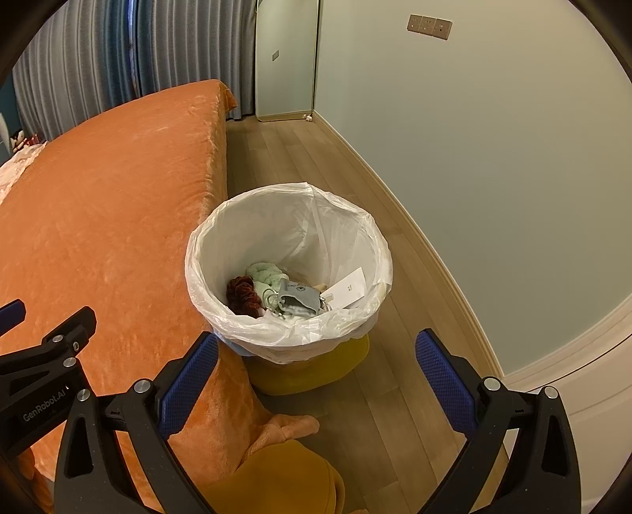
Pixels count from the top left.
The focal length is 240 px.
the point at (274, 79)–the lined bin located at (221, 253) distance (centimetres): 192.3
foreground pick, the lined bin located at (221, 253) vs the point at (402, 223): lined bin located at (221, 253)
the point at (375, 251) depth (centimetres): 33.0
range the point at (375, 251) to the point at (402, 223) (centimetres): 86.1
the point at (206, 118) / the point at (379, 340) distance (centimetres): 94.2
how much farther the point at (274, 79) is than the point at (281, 361) (centimetres): 128.6
distance camera to the point at (379, 340) (centimetres): 78.6
the point at (206, 118) distance from lens (centimetres): 64.0
